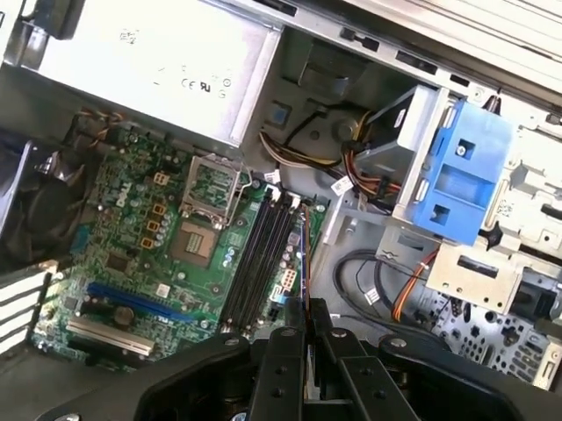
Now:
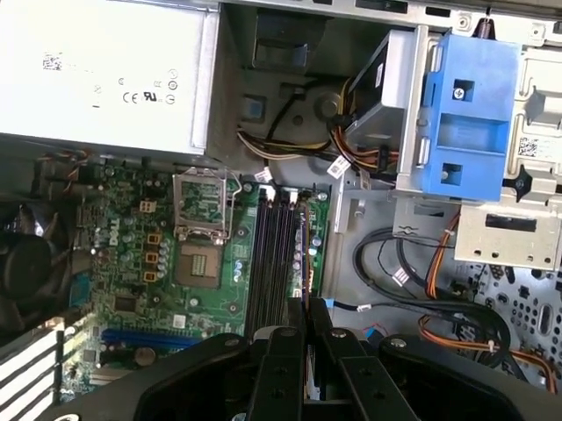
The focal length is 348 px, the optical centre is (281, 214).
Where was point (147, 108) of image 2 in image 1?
[200, 96]
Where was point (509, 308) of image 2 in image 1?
[459, 343]
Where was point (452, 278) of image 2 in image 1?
[416, 308]
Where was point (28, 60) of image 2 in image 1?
[107, 29]
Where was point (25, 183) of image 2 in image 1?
[61, 132]
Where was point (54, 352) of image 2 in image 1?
[37, 292]
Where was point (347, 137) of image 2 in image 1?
[355, 161]
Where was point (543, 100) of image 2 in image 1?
[526, 173]
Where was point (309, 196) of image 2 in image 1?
[309, 204]
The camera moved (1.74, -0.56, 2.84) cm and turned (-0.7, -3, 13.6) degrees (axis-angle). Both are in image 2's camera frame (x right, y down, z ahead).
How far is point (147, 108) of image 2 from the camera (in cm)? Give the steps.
Match in image 1: (200, 96)
Lens distortion: small
Without the rotation = (200, 96) rotated by (0.7, 3, -13.6) degrees = (193, 113)
Shift in x = 193 − 147 = 46 px
Pixels from centre = 193 − 281 = -88 px
Depth = (focal length × move right − pixels from centre × move ahead) / shift = (348 × 1.74 − (-88) × 2.84) / 46 = (605.52 − (-249.92)) / 46 = 855.44 / 46 = 18.6 cm
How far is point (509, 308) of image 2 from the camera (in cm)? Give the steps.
Match in image 1: (459, 343)
Lens distortion: small
Without the rotation = (459, 343) rotated by (0.7, 3, -13.6) degrees = (508, 293)
Shift in y = 293 − 308 = -15 px
Pixels from centre = 293 − 214 = 79 px
Depth = (focal length × move down − pixels from centre × move ahead) / shift = (348 × (-0.56) − 79 × 2.84) / (-15) = (-194.88 − 224.36) / (-15) = -419.24 / (-15) = 27.9 cm
